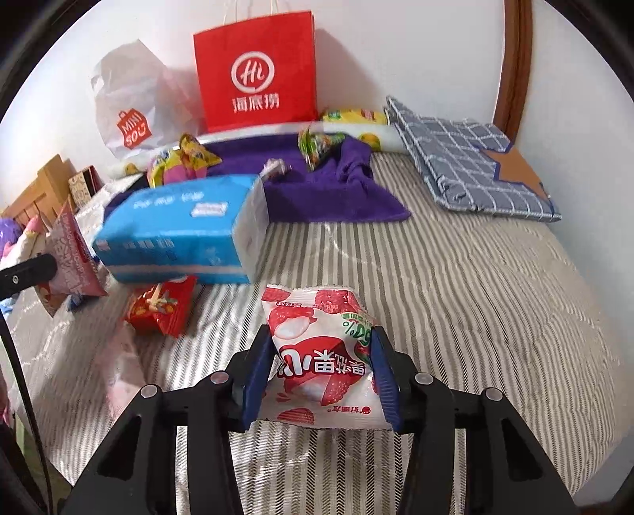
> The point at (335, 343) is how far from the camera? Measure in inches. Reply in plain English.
From the viewpoint of this photo, the point at (335, 343) is 3.9 in away.
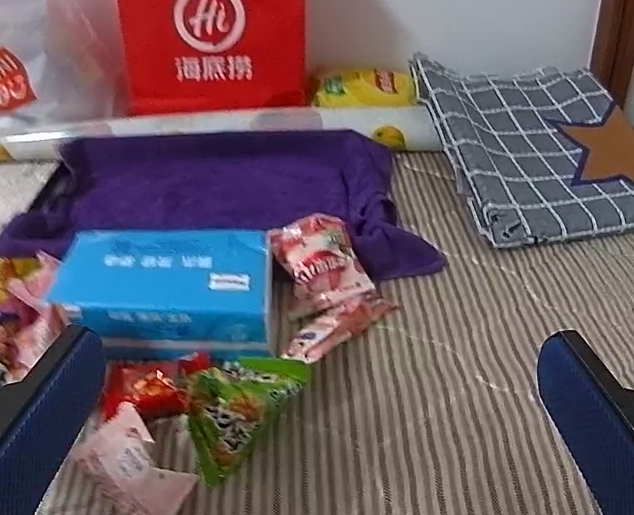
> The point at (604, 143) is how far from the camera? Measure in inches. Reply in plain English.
From the viewpoint of this photo, the point at (604, 143) is 20.7 in away.
